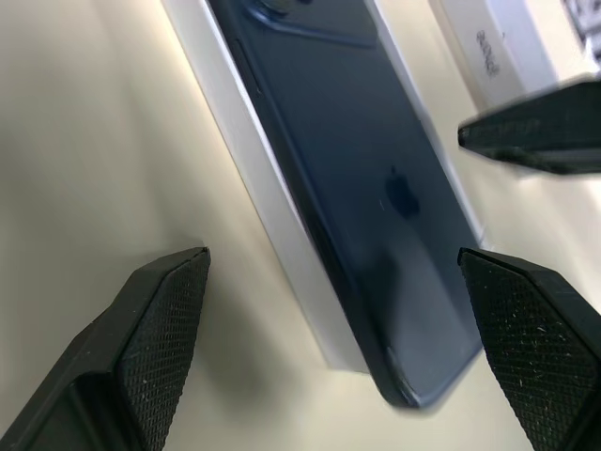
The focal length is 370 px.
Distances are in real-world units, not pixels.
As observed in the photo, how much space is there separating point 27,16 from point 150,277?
0.236 feet

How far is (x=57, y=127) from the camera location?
8.6 cm

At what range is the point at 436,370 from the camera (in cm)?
9.8

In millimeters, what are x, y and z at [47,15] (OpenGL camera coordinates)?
(-63, 53, -91)

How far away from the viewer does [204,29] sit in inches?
3.95

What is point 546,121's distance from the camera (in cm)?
11.9

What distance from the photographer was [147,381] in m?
0.064

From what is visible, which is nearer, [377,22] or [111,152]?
[111,152]

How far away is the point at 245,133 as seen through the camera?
0.102 m

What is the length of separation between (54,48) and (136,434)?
0.090 metres

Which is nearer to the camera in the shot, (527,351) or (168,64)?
(527,351)

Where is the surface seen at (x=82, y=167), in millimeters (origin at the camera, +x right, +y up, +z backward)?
(-51, 14, -87)

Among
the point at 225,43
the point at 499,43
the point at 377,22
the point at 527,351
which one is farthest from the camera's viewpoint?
the point at 499,43

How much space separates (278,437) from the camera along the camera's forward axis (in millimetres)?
99

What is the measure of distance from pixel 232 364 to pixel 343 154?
2.51 inches

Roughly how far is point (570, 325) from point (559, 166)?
8.5 centimetres

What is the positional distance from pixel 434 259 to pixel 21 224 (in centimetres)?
10.8

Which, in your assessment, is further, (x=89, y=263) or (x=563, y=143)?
(x=563, y=143)

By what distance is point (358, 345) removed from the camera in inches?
3.72

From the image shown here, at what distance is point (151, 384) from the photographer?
65mm

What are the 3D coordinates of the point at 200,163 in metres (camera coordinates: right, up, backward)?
(-0.029, 0.019, -0.107)

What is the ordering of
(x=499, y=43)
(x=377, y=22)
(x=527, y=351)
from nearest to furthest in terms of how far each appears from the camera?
(x=527, y=351) < (x=377, y=22) < (x=499, y=43)

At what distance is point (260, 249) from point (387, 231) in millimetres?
38
